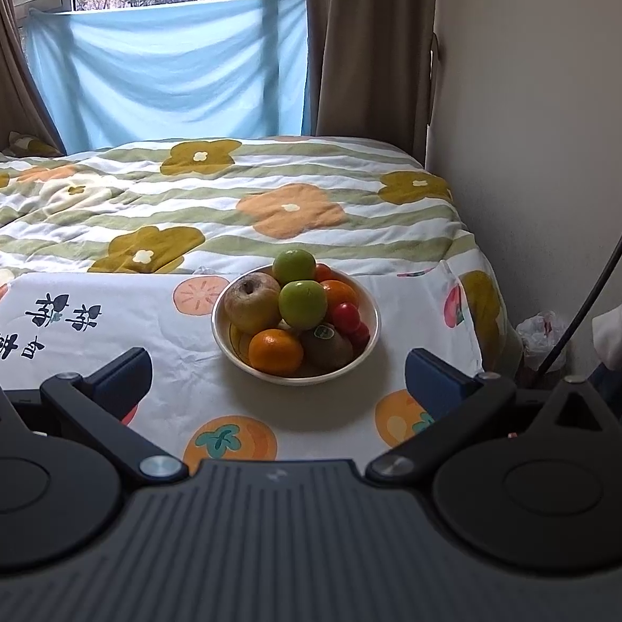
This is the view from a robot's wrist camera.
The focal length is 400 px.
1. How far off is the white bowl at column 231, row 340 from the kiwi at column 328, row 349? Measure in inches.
4.8
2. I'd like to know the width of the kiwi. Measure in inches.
2.0
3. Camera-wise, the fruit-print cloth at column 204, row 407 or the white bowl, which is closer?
fruit-print cloth
